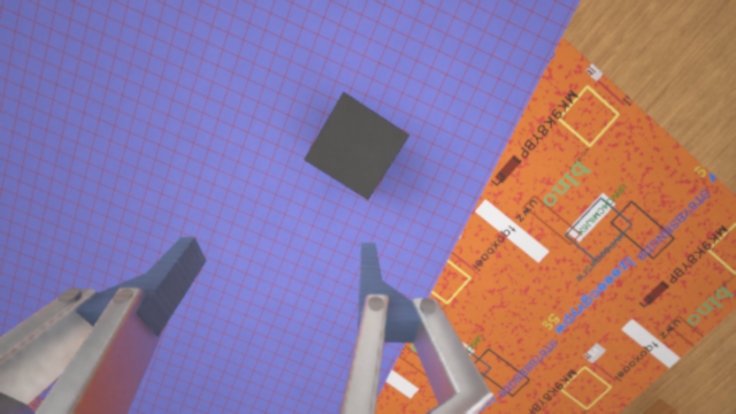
(1) Between the block at x=355, y=146 and point x=568, y=312, which is further from where the shot was taken? Answer in a sentence.
Solution: Of point x=568, y=312 and the block at x=355, y=146, the one sitting further away is point x=568, y=312.
(2) how far between the block at x=355, y=146 and point x=227, y=359
Answer in a sentence.
Solution: The block at x=355, y=146 and point x=227, y=359 are 24.1 centimetres apart.
(3) How far back from the lens is point x=177, y=132? Answer in a sentence.
Solution: In this image, the depth of point x=177, y=132 is roughly 22.5 centimetres.
(4) Which of point x=557, y=168 or point x=592, y=27 is the shorter distance from the camera? Answer in a sentence.
Solution: Out of point x=557, y=168 and point x=592, y=27, closest to the camera is point x=557, y=168.
(5) how far away is point x=227, y=359 from the camera in this shot
Answer in a sentence.
Solution: From the viewpoint of this photo, point x=227, y=359 is 26.0 centimetres away.
